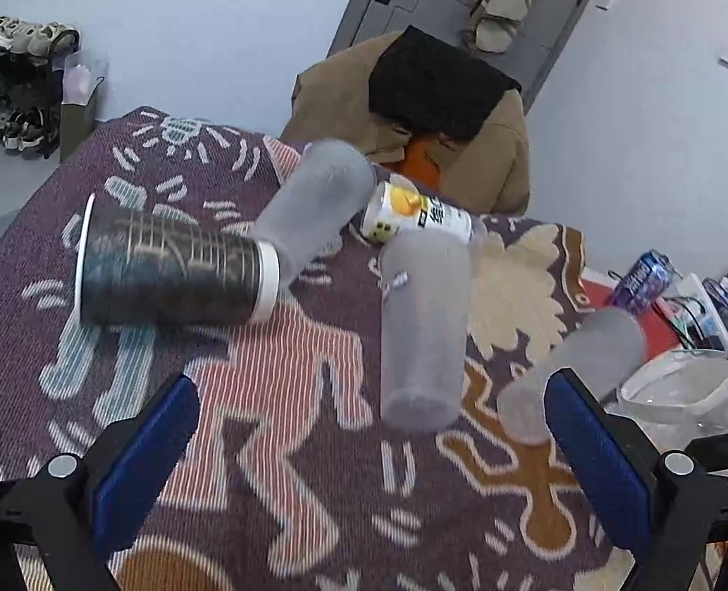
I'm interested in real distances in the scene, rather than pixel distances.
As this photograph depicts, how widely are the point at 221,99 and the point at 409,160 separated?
1018 millimetres

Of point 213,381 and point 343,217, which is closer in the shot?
point 213,381

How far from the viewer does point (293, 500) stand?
0.24 meters

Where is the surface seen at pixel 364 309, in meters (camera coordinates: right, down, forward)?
(0.000, 0.013, 0.389)

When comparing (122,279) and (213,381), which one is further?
(213,381)

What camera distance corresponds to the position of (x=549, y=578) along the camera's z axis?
0.823 ft

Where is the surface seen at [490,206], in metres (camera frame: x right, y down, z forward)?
(0.278, -0.193, 0.906)

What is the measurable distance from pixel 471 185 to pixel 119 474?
0.91m

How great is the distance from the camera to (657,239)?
102.8 cm

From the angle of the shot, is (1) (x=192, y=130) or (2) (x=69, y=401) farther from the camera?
(1) (x=192, y=130)

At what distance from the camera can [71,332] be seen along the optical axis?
0.25 meters

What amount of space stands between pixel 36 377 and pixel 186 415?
0.629ft

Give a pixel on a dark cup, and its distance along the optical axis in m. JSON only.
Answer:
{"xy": [170, 280], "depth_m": 0.249}

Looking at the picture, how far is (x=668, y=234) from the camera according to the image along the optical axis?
0.99m

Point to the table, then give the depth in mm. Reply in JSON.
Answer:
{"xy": [18, 366], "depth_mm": 207}

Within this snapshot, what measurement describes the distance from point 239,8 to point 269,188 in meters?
1.32

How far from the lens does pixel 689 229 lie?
91.6 centimetres

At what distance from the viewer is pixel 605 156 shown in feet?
4.15

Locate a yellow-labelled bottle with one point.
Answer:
[418, 220]

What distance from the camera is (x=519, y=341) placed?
0.44 m
